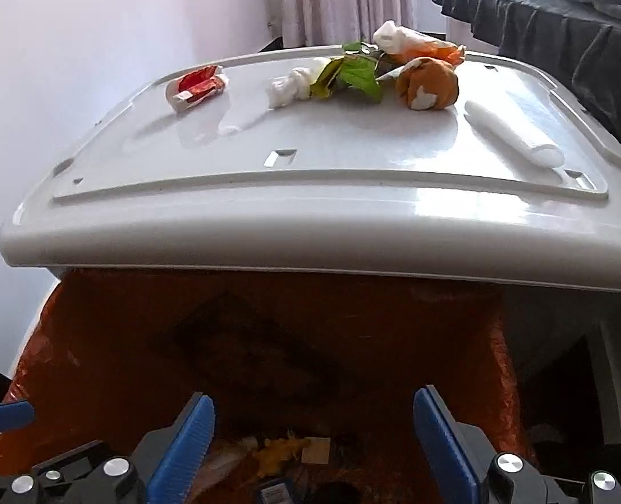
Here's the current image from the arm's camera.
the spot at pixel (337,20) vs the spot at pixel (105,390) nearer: the spot at pixel (105,390)
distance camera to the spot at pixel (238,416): 0.422 meters
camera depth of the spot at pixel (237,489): 0.367 meters
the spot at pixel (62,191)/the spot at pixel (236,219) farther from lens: the spot at pixel (62,191)
